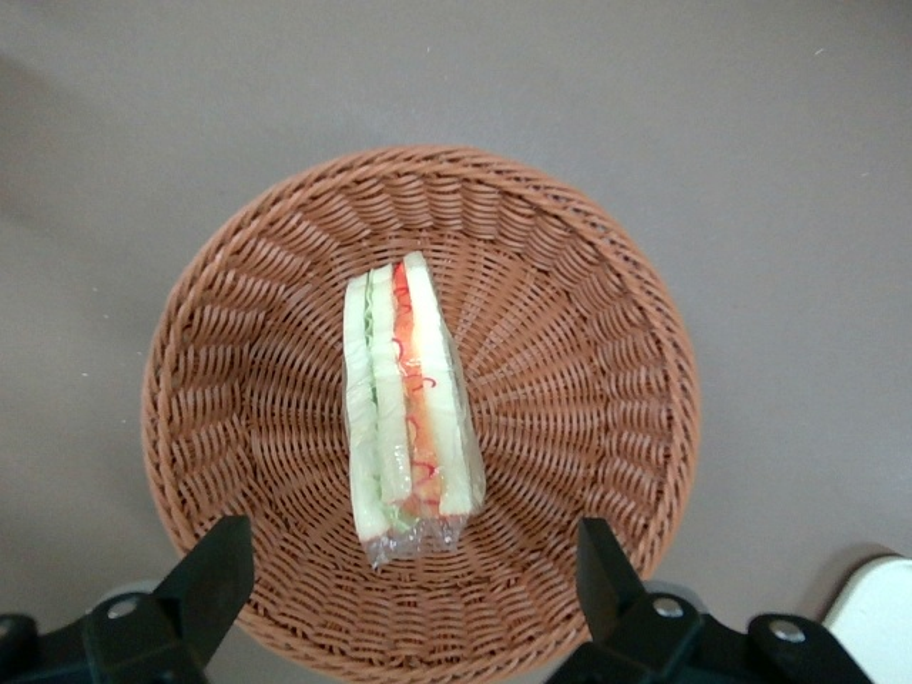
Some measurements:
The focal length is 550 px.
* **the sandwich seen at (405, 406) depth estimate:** 9.3 inches
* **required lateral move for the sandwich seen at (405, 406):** left
